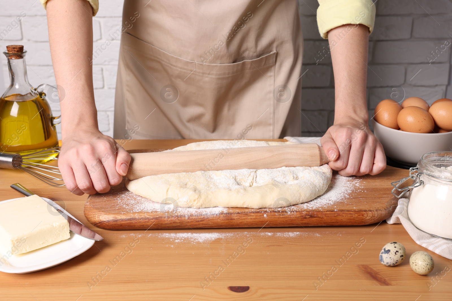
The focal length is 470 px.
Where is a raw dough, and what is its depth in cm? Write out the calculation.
Pixel: (234, 183)
Endpoints: (126, 185), (330, 179)
Size in the image = sqrt((330 - 126)**2 + (185 - 179)**2) = 204 px
True size ~ 27.7 cm
Distance = focal length * true size / size in the image = 470 * 27.7 / 204 = 63.8 cm
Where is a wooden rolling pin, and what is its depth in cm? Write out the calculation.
Pixel: (225, 159)
Endpoints: (129, 166), (324, 154)
Size in the image = sqrt((324 - 129)**2 + (166 - 154)**2) = 195 px
True size ~ 28.4 cm
Distance = focal length * true size / size in the image = 470 * 28.4 / 195 = 68.5 cm
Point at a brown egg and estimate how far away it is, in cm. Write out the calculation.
Pixel: (415, 120)
Endpoints: (397, 116), (434, 125)
Size in the image = sqrt((434 - 397)**2 + (125 - 116)**2) = 38 px
True size ~ 5.9 cm
Distance = focal length * true size / size in the image = 470 * 5.9 / 38 = 73.0 cm
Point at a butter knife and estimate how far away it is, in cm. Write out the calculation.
Pixel: (65, 214)
Endpoints: (15, 183), (101, 239)
Size in the image = sqrt((101 - 15)**2 + (239 - 183)**2) = 103 px
True size ~ 12.5 cm
Distance = focal length * true size / size in the image = 470 * 12.5 / 103 = 57.0 cm
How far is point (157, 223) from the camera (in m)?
0.603
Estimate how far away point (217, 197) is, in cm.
62.1
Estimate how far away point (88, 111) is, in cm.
69.7
